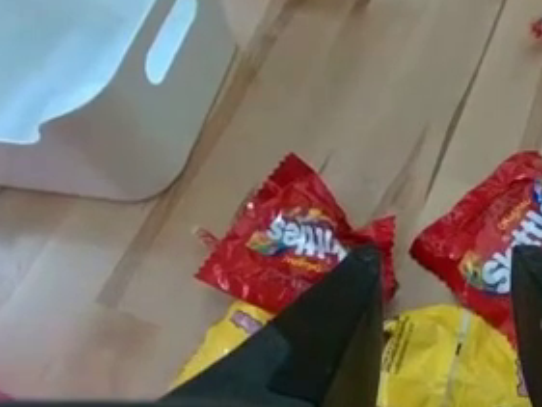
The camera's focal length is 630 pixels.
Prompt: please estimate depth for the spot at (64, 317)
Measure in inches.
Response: 12.5 in

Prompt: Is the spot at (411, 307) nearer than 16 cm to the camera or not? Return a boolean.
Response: false

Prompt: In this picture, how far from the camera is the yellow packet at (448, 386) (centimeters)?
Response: 23.2 cm

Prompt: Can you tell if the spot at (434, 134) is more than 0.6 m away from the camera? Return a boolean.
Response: false

